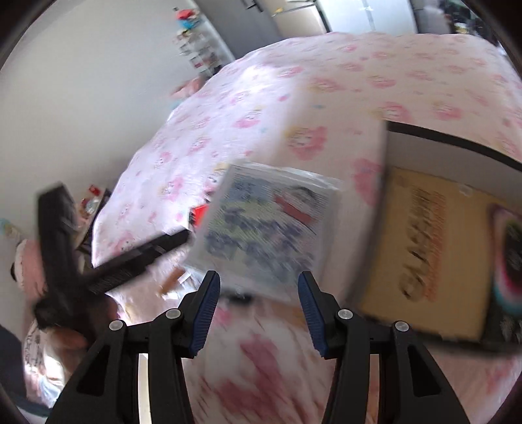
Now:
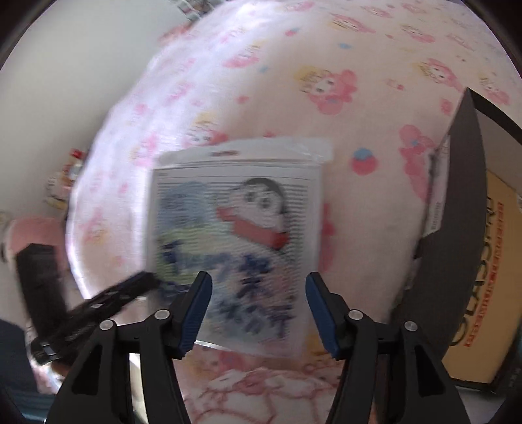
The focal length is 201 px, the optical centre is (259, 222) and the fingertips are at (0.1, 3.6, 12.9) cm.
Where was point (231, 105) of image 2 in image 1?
[240, 157]
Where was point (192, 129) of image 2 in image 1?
[212, 174]
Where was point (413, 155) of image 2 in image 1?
[364, 178]
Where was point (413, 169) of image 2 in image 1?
[364, 187]
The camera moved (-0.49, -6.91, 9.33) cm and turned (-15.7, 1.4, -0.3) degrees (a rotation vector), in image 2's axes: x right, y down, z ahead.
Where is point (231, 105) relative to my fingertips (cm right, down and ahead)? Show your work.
Same point in image 1: (240, 157)
Lens distortion: too large to triangulate
Estimated depth ≈ 26.7 cm
Right of the camera ≈ -4.3 cm
Down from the camera ≈ -17.8 cm
From the fingertips = (right, down, depth) − fingertips = (-4.3, -17.8, 26.7) − (0.1, 3.6, 12.9) = (-4.4, -21.4, 13.8) cm
Would closing now pinch that exact spot? no
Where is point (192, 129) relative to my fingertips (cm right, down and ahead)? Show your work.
Same point in image 1: (212, 174)
Lens distortion: too large to triangulate
Estimated depth ≈ 28.9 cm
Right of the camera ≈ -10.7 cm
Down from the camera ≈ -15.2 cm
From the fingertips = (right, down, depth) − fingertips = (-10.7, -15.2, 28.9) − (0.1, 3.6, 12.9) = (-10.8, -18.8, 16.0) cm
Would closing now pinch that exact spot? no
